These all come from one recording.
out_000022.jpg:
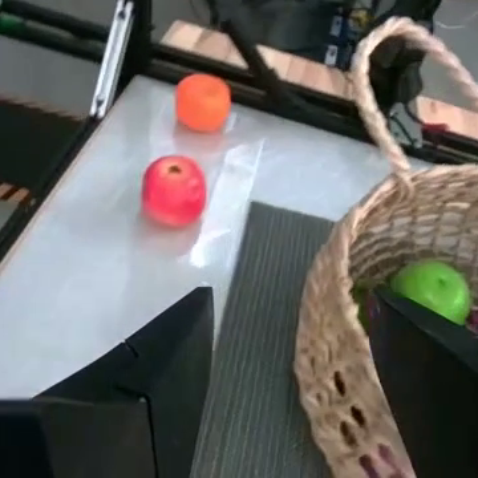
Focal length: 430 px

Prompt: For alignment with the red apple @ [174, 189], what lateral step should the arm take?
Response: left by 98 mm

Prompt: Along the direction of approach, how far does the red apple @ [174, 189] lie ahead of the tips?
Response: 343 mm

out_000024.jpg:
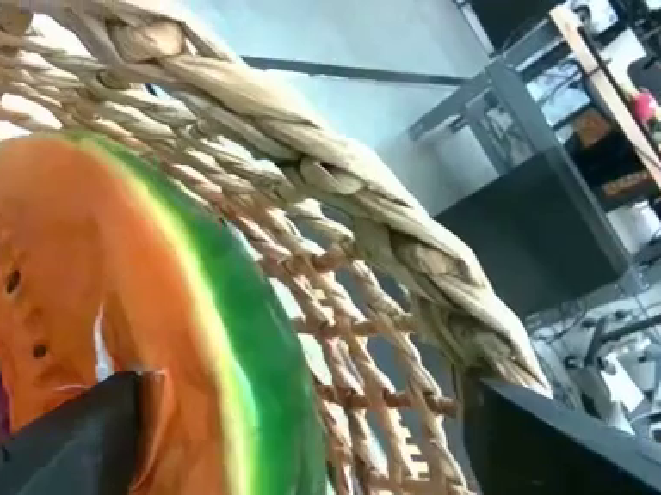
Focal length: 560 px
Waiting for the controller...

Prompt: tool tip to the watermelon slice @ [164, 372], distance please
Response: 30 mm

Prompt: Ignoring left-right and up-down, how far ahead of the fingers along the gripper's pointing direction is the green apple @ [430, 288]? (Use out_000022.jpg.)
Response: 269 mm

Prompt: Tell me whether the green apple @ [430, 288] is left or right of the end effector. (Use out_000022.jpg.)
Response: right

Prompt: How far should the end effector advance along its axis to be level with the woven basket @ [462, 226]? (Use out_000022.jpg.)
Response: 324 mm

